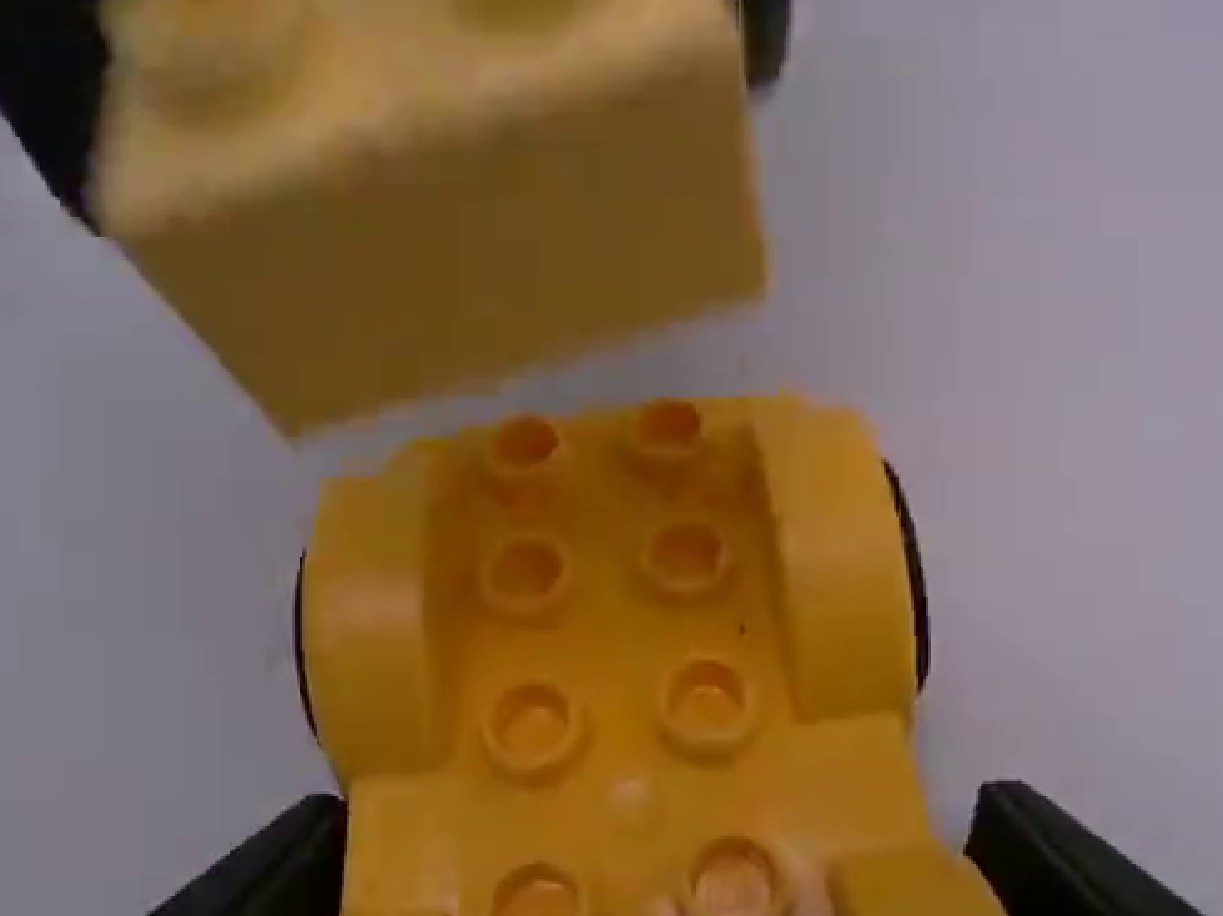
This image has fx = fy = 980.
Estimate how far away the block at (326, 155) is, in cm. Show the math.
True size: about 3.3 cm
Endpoints: (93, 155), (750, 155)
Apparent size = 750 - 93 = 657 px
Depth = focal length * true size / apparent size = 980 * 3.3 / 657 = 4.9 cm
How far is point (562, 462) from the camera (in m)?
0.090
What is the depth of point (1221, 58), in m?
0.176
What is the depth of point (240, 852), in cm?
7.8
